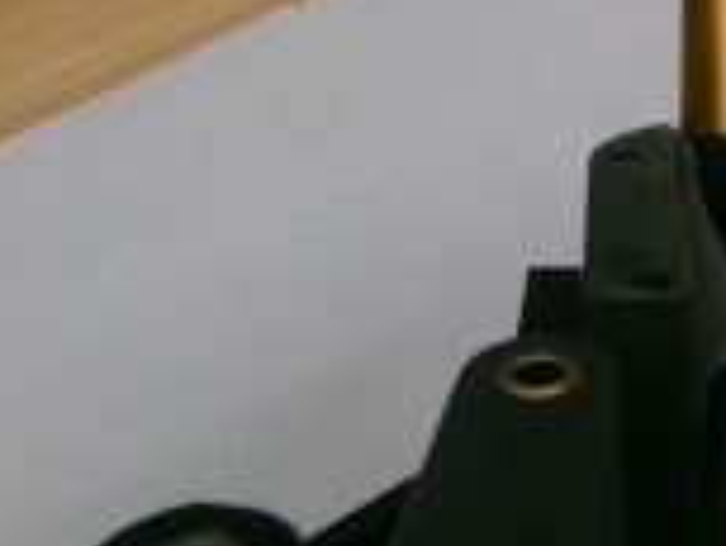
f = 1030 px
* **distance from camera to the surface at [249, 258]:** 24 cm
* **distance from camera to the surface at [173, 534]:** 7 cm
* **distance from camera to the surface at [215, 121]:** 26 cm
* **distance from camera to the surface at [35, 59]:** 30 cm
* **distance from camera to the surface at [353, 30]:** 26 cm
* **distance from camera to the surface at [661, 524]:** 8 cm
